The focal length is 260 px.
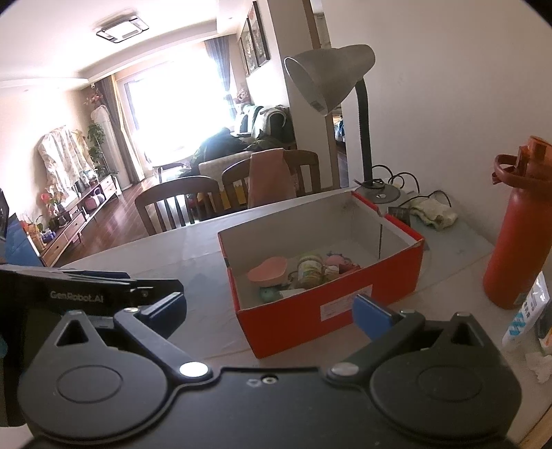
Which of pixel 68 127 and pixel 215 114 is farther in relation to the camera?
pixel 215 114

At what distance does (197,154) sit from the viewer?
2.406m

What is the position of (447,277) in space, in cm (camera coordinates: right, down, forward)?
(31.5, 7.3, 37.9)

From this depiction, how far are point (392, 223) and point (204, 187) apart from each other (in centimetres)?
88.2

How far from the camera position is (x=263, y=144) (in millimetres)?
1929

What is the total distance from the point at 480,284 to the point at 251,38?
10.555ft

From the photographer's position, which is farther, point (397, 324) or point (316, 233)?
point (316, 233)

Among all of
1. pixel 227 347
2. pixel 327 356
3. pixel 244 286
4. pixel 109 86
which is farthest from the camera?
pixel 109 86

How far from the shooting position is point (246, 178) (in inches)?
45.83

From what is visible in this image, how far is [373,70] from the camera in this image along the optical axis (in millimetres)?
721

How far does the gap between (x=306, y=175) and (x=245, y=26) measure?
2630mm

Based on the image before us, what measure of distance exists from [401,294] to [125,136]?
505.4 cm

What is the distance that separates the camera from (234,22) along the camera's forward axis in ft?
9.299

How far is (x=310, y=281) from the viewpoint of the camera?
15.55 inches

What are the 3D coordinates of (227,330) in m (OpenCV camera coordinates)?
(-0.071, 0.153, 0.396)

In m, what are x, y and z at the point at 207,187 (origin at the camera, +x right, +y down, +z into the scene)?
(-0.275, -0.213, 1.084)

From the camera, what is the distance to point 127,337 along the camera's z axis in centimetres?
6.8

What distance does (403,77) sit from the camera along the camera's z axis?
0.593m

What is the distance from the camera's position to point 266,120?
6.493ft

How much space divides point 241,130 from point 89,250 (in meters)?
2.623

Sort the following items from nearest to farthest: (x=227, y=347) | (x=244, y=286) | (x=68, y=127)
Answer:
(x=227, y=347)
(x=244, y=286)
(x=68, y=127)

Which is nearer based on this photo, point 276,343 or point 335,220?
point 276,343

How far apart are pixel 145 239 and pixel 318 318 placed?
0.613 metres
